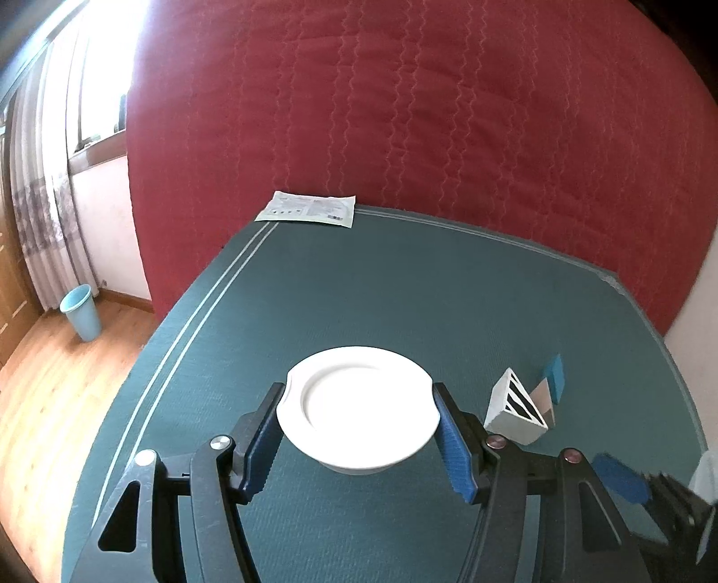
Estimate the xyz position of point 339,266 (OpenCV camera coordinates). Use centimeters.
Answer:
(-2.5, -5.2, 31.0)

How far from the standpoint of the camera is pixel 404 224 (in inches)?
16.40

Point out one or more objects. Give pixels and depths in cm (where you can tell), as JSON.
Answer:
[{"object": "teal mat-covered table", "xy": [359, 287], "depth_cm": 28.6}, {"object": "round white ceramic plate", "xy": [359, 403], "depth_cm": 10.4}, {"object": "tan wedge-shaped block", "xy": [543, 396], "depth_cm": 17.0}, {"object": "flat printed white packet", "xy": [310, 208], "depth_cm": 40.5}, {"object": "curtain", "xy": [40, 202]}, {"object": "blue rectangular block", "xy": [554, 376], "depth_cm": 19.4}]

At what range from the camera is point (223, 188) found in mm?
458

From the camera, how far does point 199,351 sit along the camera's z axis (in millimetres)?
202

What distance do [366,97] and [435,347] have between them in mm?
396

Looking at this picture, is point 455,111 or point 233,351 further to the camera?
point 455,111

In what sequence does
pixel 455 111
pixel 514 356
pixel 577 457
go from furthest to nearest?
pixel 455 111 → pixel 514 356 → pixel 577 457

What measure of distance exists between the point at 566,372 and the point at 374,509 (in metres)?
0.228

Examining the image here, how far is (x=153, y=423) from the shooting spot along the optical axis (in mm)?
147

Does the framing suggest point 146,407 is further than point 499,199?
No

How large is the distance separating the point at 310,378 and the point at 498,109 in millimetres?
488

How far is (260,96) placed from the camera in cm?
35.0

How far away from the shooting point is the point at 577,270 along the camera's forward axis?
0.407m

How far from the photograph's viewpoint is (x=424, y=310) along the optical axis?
0.270m

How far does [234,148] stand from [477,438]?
553mm

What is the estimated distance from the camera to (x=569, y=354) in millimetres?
242

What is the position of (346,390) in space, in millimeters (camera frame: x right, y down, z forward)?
(-6, 31, 108)
